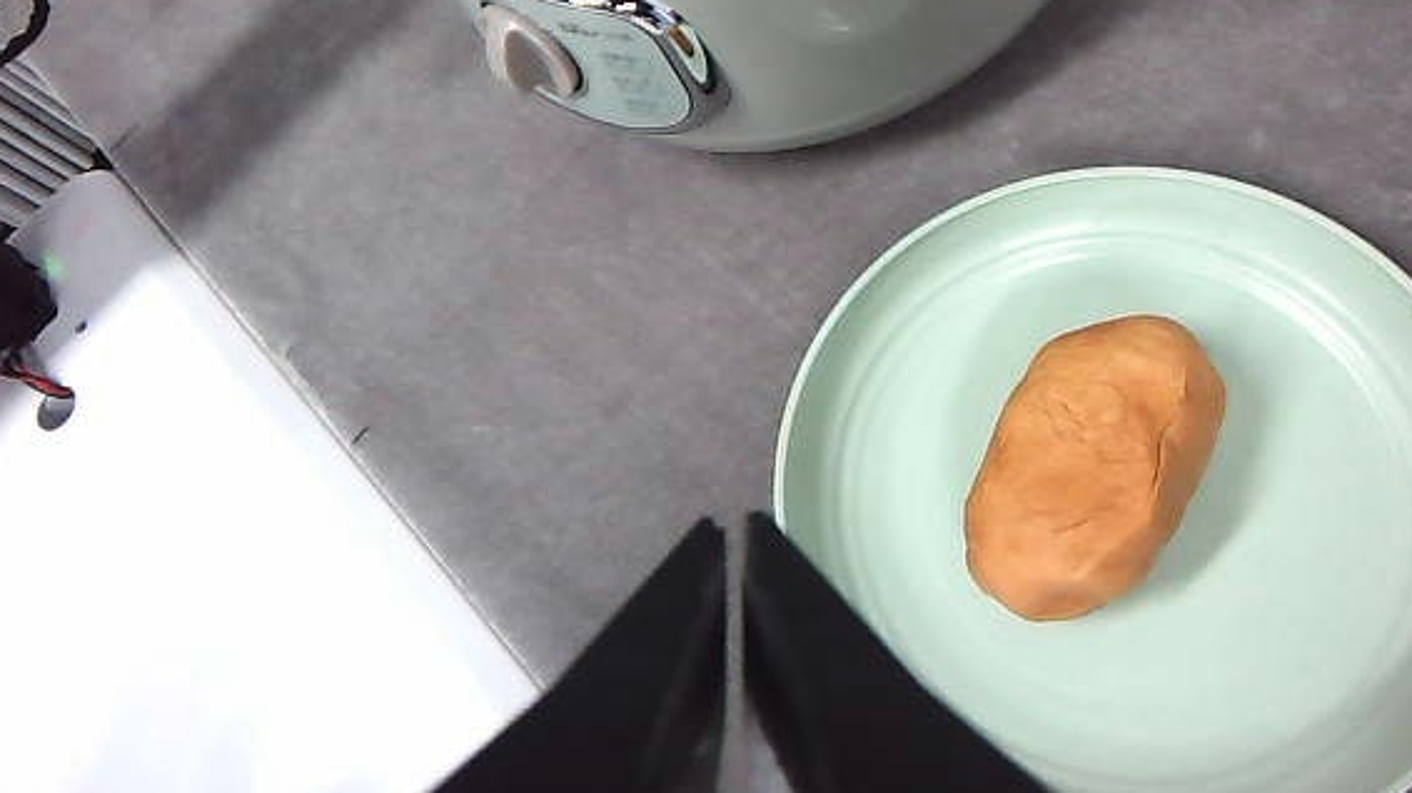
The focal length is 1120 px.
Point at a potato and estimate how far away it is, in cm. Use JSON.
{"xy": [1103, 437], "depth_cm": 30.1}
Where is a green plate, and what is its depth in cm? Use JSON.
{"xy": [1310, 647], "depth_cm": 30.8}
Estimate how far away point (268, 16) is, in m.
0.544
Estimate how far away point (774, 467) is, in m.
0.352
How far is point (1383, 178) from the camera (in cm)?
36.1
